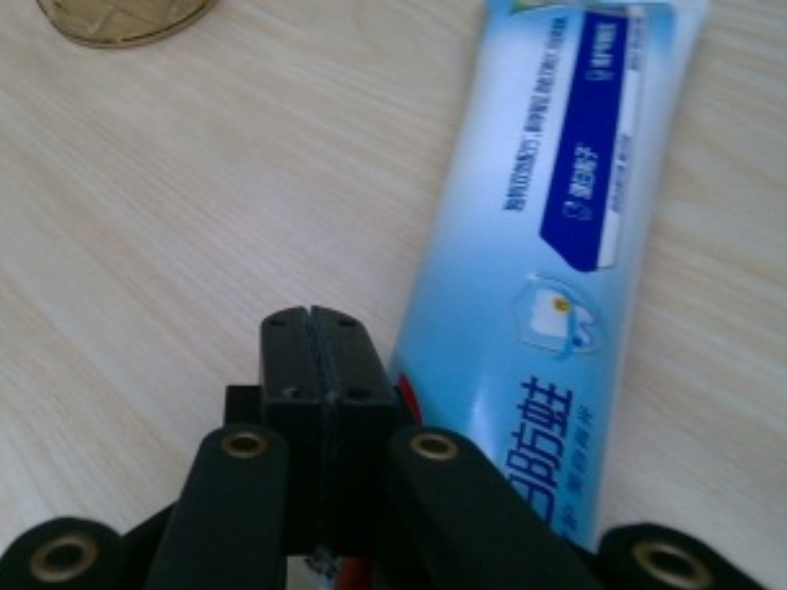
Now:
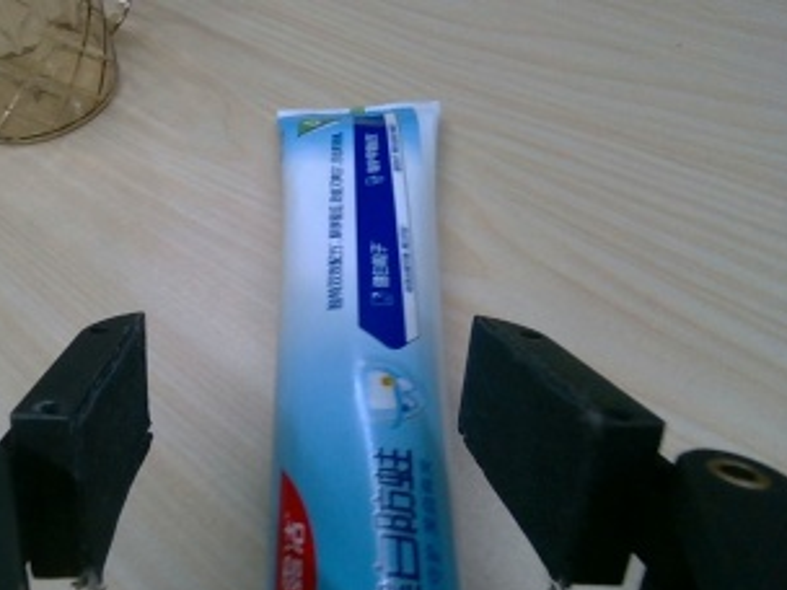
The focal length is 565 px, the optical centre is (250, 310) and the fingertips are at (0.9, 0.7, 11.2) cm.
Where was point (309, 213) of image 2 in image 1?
[503, 101]
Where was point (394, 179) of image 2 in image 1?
[626, 79]
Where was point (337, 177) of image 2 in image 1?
[550, 65]
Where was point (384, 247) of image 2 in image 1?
[594, 152]
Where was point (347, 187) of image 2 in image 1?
[560, 79]
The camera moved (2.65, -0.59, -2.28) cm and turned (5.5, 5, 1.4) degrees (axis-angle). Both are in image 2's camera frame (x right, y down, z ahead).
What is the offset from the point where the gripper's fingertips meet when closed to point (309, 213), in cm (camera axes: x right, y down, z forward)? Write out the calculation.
Same point in image 1: (503, 101)
Lens distortion: small
With the camera's turn undone = (503, 101) rotated by (-5.5, -5, -1.4) degrees = (435, 161)
Disparity in x = 435 - 309 = 126 px
Pixels from centre = 435 - 250 = 185 px
Depth = (focal length · move right - pixels from centre · move ahead) / disparity = (565 · 2.65 - 185 · (-2.28)) / 126 = (1497.25 - (-421.8)) / 126 = 1919.05 / 126 = 15.2 cm
Right of the camera = (x - centre x) · depth / focal length = (309 - 250) · 15.2 / 565 = 1.6 cm
Down from the camera = (y - centre y) · depth / focal length = (213 - 310) · 15.2 / 565 = -2.6 cm
From the fingertips = (right, down, depth) - fingertips = (1.6, -2.6, 15.2) - (0.9, 0.7, 11.2) = (0.7, -3.3, 4.0) cm
If I closed now, would that point be between the fingertips? no
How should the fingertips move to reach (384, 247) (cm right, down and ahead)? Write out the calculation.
Same point in image 1: (594, 152)
Lens distortion: small
With the camera's turn undone = (594, 152) rotated by (-5.5, -5, -1.4) degrees = (520, 208)
Disparity in x = 520 - 384 = 136 px
Pixels from centre = 520 - 250 = 270 px
Depth = (focal length · move right - pixels from centre · move ahead) / disparity = (565 · 2.65 - 270 · (-2.28)) / 136 = (1497.25 - (-615.6)) / 136 = 2112.85 / 136 = 15.5 cm
Right of the camera = (x - centre x) · depth / focal length = (384 - 250) · 15.5 / 565 = 3.7 cm
Down from the camera = (y - centre y) · depth / focal length = (247 - 310) · 15.5 / 565 = -1.7 cm
From the fingertips = (right, down, depth) - fingertips = (3.7, -1.7, 15.5) - (0.9, 0.7, 11.2) = (2.8, -2.4, 4.3) cm
If I closed now, would that point be between the fingertips? no
